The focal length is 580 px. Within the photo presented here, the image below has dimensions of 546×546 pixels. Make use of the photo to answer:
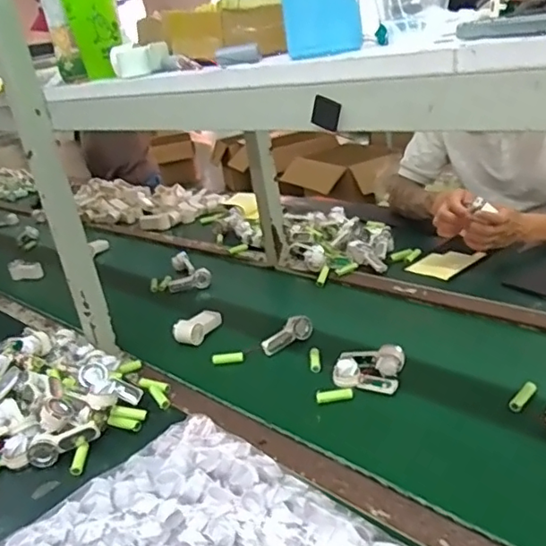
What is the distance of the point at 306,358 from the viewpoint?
3.014ft

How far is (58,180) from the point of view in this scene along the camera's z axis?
90.2 centimetres

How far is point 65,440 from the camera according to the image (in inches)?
30.23

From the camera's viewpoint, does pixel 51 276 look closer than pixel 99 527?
No

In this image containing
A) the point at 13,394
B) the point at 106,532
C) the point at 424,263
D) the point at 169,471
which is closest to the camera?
the point at 106,532

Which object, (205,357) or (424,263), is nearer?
(205,357)

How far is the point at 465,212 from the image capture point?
41.95 inches

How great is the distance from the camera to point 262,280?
126.8 cm

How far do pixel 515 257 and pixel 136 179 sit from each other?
5.874 feet

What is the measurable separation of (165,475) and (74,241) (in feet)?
1.565

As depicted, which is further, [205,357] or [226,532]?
[205,357]

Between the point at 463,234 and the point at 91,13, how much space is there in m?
0.747

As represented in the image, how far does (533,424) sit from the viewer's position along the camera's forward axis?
70.7 centimetres

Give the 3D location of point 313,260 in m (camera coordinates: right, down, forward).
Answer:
(0.086, -0.026, 1.219)

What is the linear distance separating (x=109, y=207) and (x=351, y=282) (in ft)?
3.417

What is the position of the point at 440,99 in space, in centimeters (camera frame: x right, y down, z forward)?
(12.4, -12.8, 42.5)

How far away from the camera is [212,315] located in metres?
1.085

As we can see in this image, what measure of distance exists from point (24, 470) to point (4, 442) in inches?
1.98

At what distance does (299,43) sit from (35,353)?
651mm

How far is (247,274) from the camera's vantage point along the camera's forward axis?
4.269ft

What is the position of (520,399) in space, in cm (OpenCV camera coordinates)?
(31.6, 16.2, 73.6)

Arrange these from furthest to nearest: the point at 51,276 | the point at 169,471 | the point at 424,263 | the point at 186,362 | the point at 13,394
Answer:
the point at 51,276
the point at 424,263
the point at 186,362
the point at 13,394
the point at 169,471

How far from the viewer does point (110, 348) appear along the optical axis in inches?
39.28
